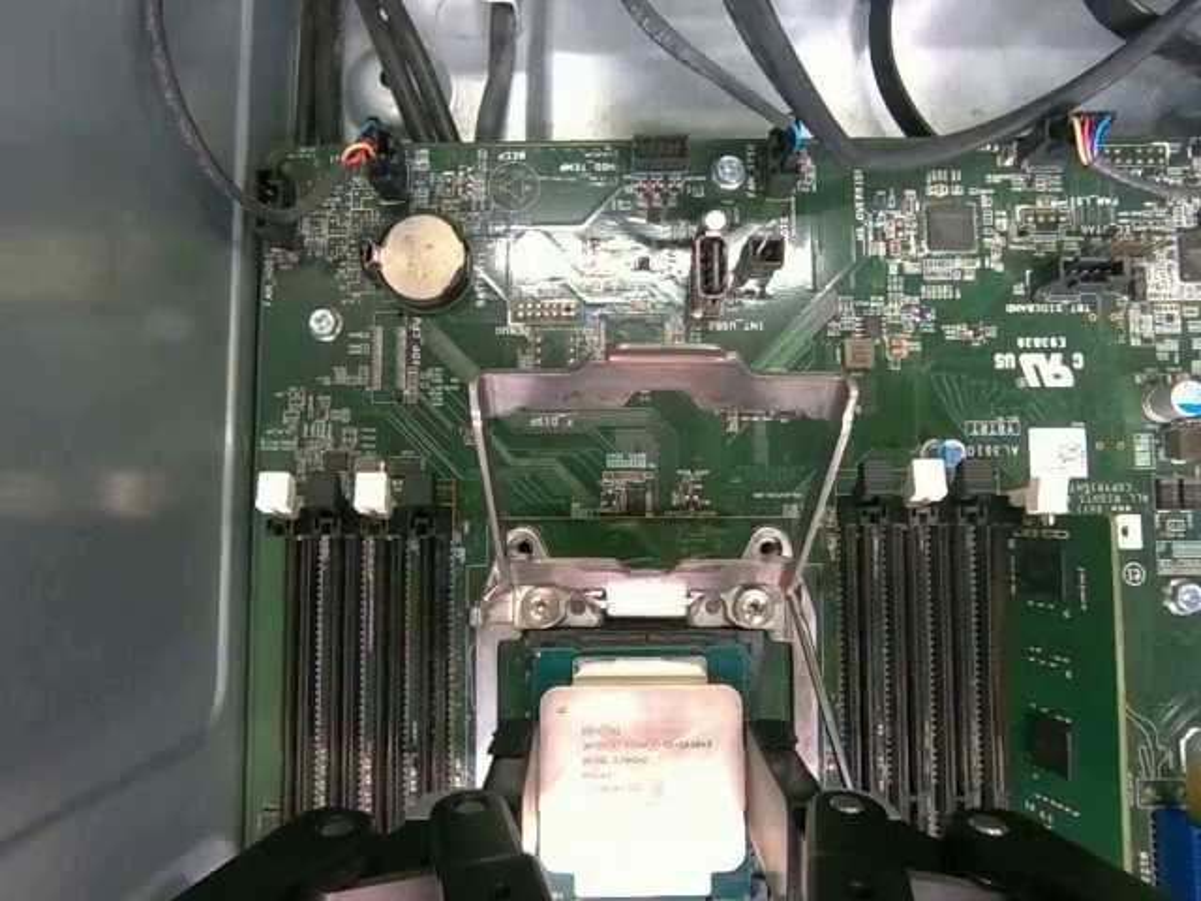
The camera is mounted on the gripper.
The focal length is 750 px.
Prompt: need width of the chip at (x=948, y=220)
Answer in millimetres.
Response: 11 mm

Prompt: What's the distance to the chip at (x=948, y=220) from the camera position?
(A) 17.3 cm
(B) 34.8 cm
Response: (A) 17.3 cm

